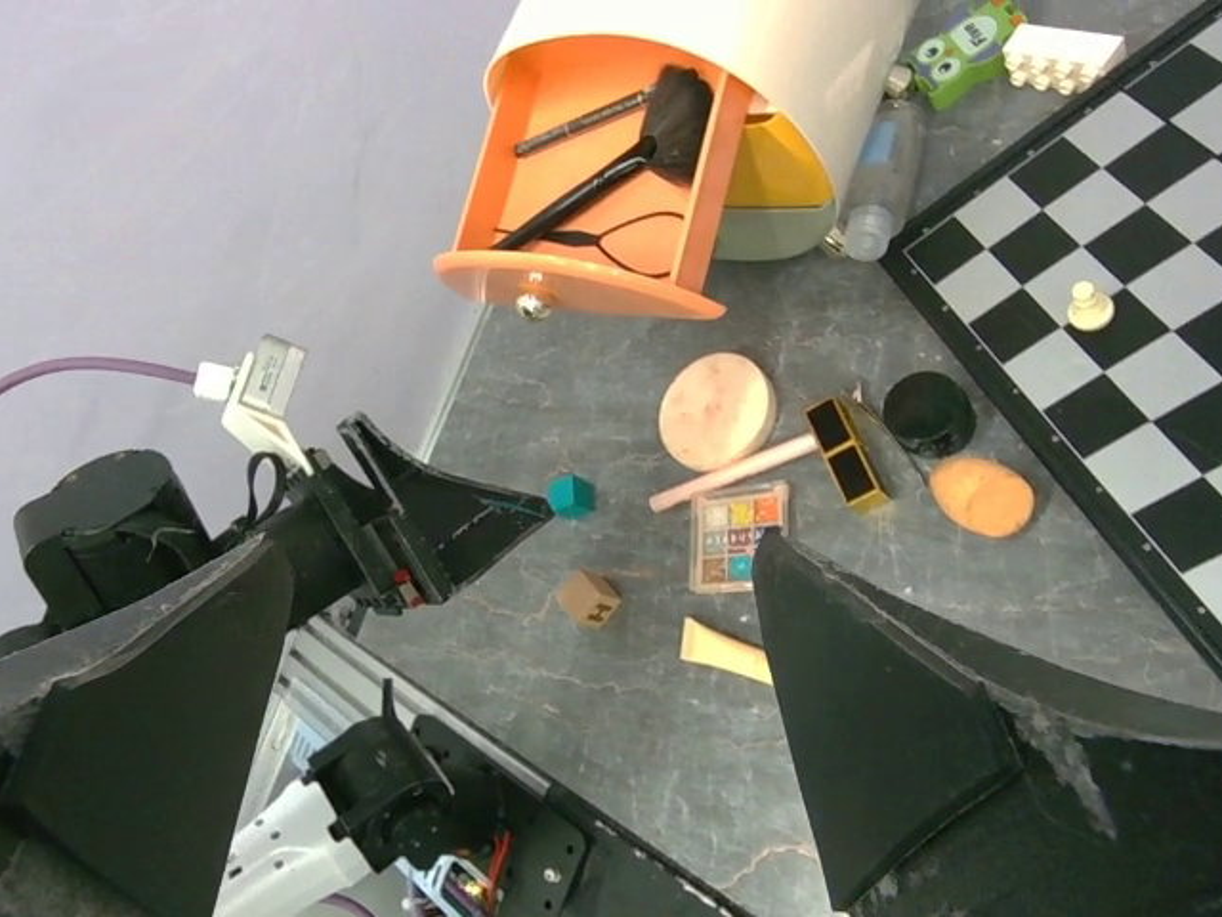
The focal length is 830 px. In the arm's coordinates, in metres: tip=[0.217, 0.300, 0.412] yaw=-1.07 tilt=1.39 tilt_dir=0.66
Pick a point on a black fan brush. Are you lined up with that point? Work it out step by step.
Black fan brush: pixel (665, 151)
Going straight down, the gripper lands at: (1012, 747)
Gap right in the image: about -0.071 m
Gap up in the image: about 0.311 m
Image right, in the arm's axes = (cos(yaw), sin(yaw)) = (cos(-1.07), sin(-1.07)) = (0.480, -0.877)
Image up, in the arm's axes = (-sin(yaw), cos(yaw)) = (0.877, 0.480)
Move = gap right * image right + gap up * image up = -0.071 * (0.480, -0.877) + 0.311 * (0.877, 0.480) = (0.239, 0.212) m
Target = tip + move = (0.217, 0.300) + (0.239, 0.212) = (0.456, 0.512) m
Distance to move = sqrt(0.239^2 + 0.212^2) = 0.319 m
Lined up (within 0.02 m)? 0.319 >= 0.02, so no
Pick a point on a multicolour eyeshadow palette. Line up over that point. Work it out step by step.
Multicolour eyeshadow palette: pixel (737, 514)
Going straight down, the gripper lands at: (1012, 747)
Gap right in the image: about -0.137 m
Gap up in the image: about 0.163 m
Image right, in the arm's axes = (cos(yaw), sin(yaw)) = (cos(-1.07), sin(-1.07)) = (0.480, -0.877)
Image up, in the arm's axes = (-sin(yaw), cos(yaw)) = (0.877, 0.480)
Move = gap right * image right + gap up * image up = -0.137 * (0.480, -0.877) + 0.163 * (0.877, 0.480) = (0.077, 0.198) m
Target = tip + move = (0.217, 0.300) + (0.077, 0.198) = (0.294, 0.498) m
Distance to move = sqrt(0.077^2 + 0.198^2) = 0.212 m
Lined up already (within 0.02 m)? 0.212 >= 0.02, so no
